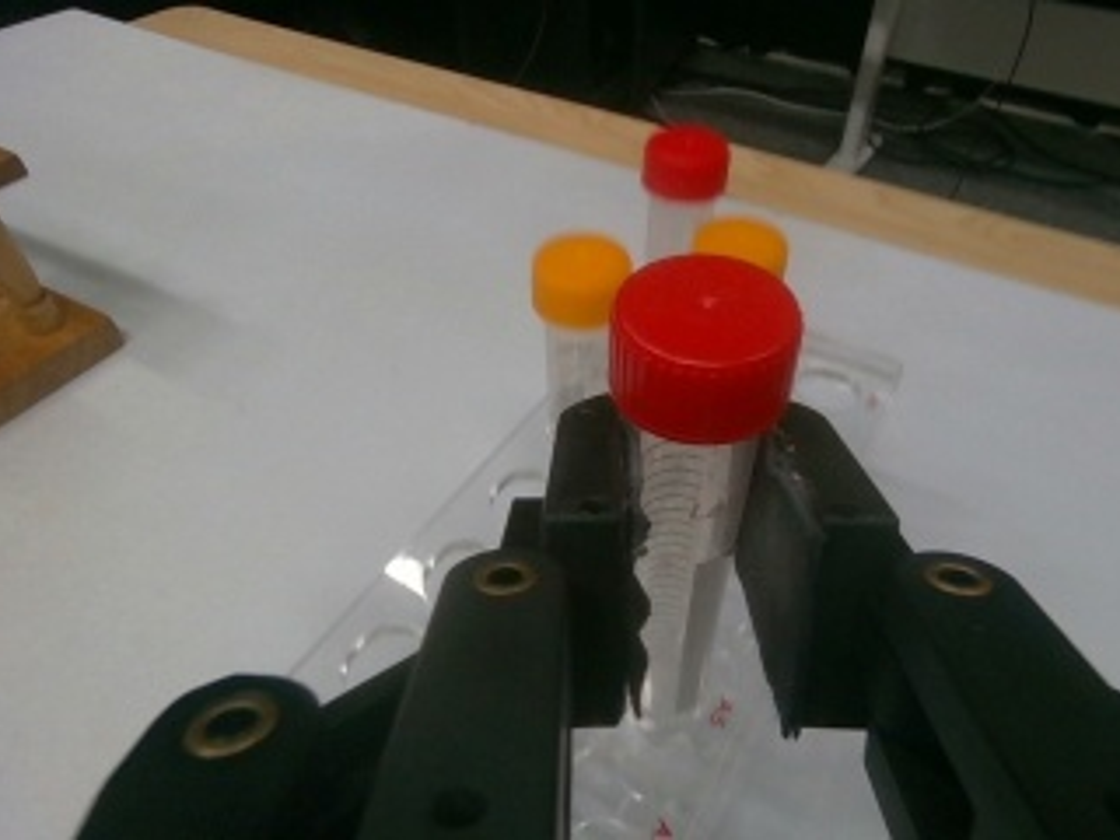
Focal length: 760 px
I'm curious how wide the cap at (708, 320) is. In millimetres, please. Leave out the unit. 17
